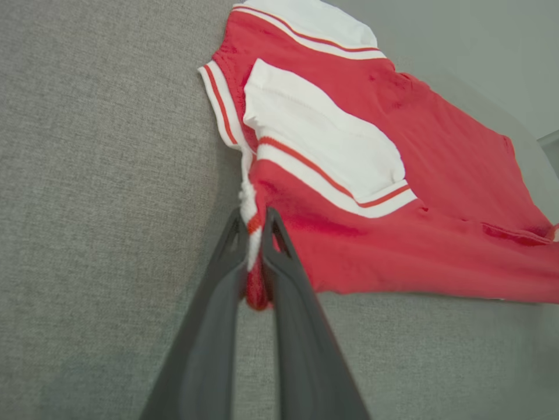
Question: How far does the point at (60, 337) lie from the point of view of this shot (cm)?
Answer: About 10.8 centimeters from the camera.

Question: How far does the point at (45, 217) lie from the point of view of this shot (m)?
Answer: The depth is 0.113 meters.

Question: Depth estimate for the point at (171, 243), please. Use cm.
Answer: About 13.9 centimeters from the camera.

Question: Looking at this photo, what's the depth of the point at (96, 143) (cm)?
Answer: Close to 13.1 centimeters.

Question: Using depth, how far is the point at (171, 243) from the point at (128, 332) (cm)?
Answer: The distance is about 4.4 centimeters.

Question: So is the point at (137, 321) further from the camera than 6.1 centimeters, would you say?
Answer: Yes.

